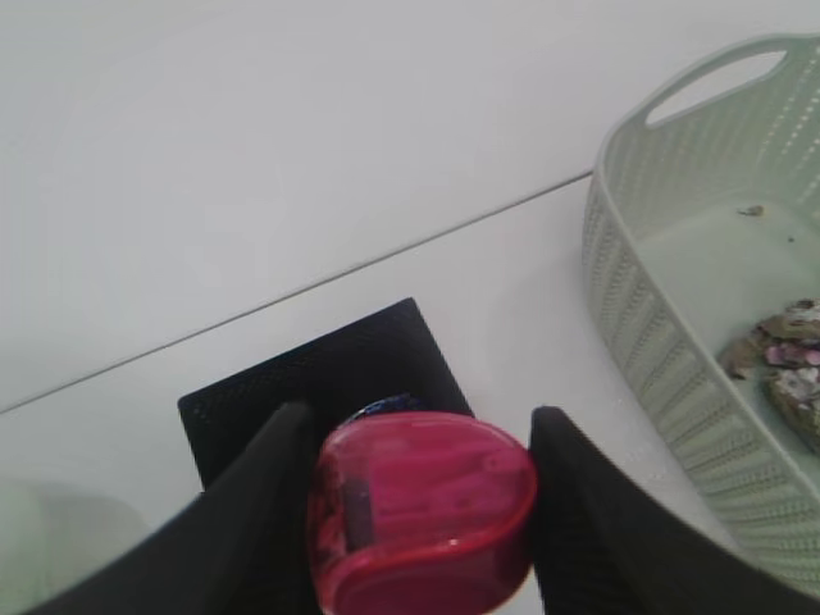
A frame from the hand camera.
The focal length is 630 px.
Query: What's the approach-axis offset to the basket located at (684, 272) from the fingertips? Roughly is fine. Reply in plain English.
Result: The basket lies ahead of the gripper tips, along the gripper axis, by 18 cm.
Query: how much do we shift the wrist sideways to center the fingers on the basket
Roughly is fine. Reply in plain English.
Result: The left/right displacement of the basket relative to the tool tip is 13 cm right.
Query: What about the pink pencil sharpener, within 4.6 cm of the jaw tips?
Result: yep
